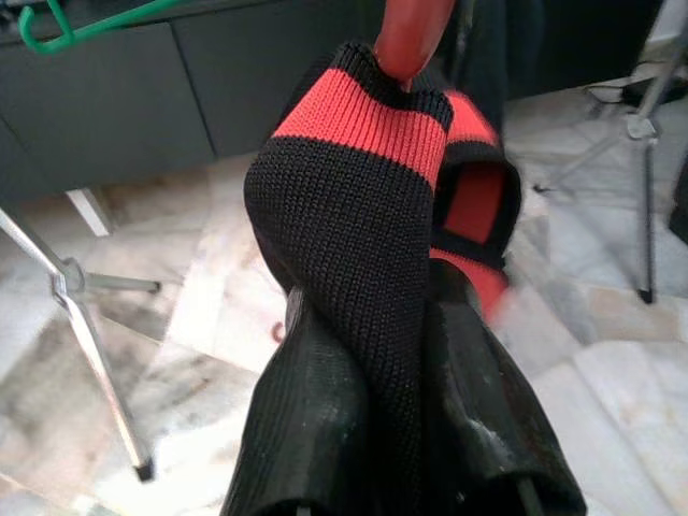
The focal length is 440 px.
measured depth of the surface at (118, 101) = 84 cm
camera range to the surface at (215, 132) = 94 cm
lens-to-surface at (662, 401) distance = 77 cm
